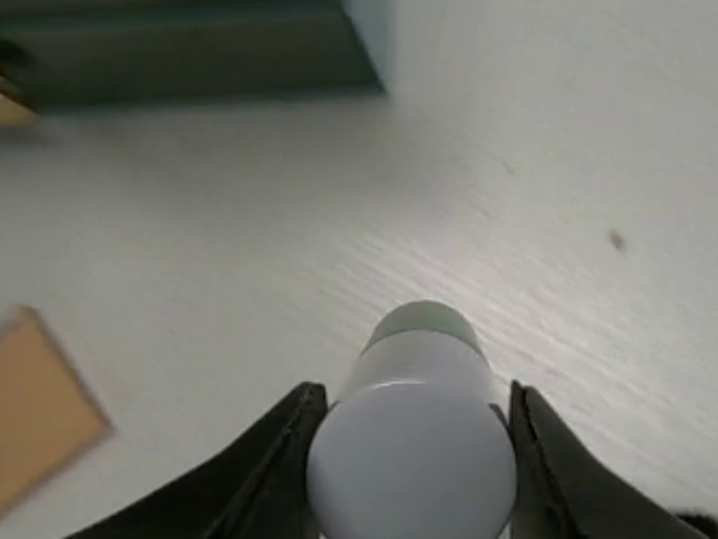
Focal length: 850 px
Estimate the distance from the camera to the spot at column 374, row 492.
4.7 inches
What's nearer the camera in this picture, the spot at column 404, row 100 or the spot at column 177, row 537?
the spot at column 177, row 537
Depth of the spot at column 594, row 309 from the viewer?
13.2 inches
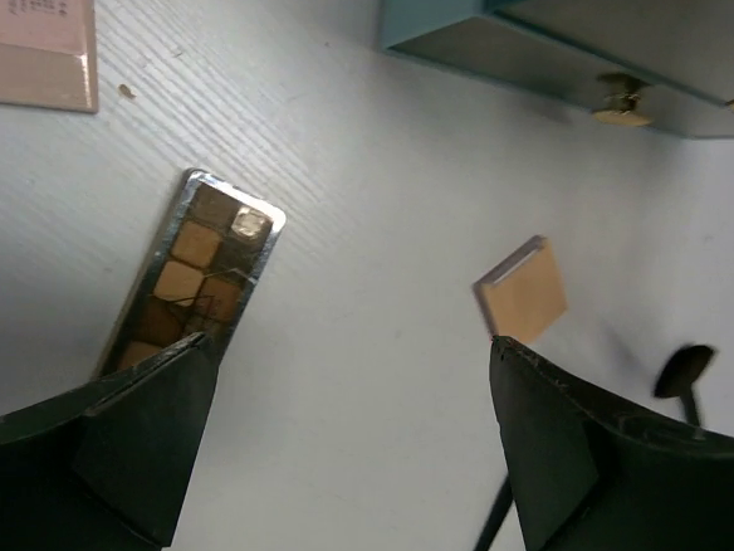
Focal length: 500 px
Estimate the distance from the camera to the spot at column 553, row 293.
14.7 inches
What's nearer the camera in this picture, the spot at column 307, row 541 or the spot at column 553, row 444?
the spot at column 553, row 444
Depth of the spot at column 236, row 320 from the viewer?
10.1 inches
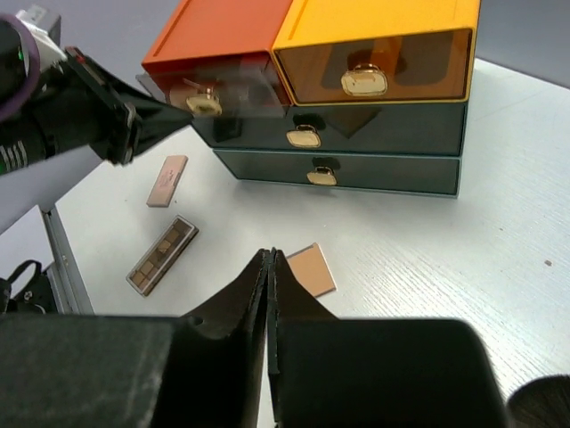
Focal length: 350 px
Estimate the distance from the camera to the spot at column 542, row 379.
12.3 inches
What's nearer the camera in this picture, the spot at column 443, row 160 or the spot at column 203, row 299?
the spot at column 443, row 160
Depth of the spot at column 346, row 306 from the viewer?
16.3 inches
